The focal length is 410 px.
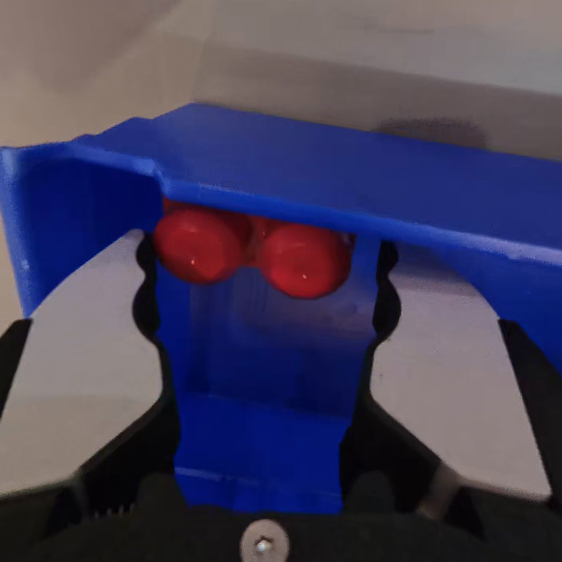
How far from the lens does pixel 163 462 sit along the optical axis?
7.7 centimetres

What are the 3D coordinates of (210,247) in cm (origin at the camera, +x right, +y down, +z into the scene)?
(-1.9, -0.9, 11.0)

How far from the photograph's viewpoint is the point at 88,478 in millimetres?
62

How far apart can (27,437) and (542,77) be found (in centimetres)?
19.0

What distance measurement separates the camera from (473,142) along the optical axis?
0.17m

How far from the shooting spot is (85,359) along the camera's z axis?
0.258ft

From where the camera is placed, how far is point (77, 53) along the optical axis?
0.16 meters

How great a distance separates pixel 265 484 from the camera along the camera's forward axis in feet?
0.79

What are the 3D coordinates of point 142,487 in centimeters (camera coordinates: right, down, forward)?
(-2.0, 2.9, 5.9)

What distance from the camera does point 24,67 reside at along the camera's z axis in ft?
0.54

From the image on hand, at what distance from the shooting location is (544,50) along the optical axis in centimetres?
14.6

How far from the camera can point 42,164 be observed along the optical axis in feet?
0.29

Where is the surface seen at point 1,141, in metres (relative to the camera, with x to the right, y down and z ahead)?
(-0.132, -0.066, 0.186)
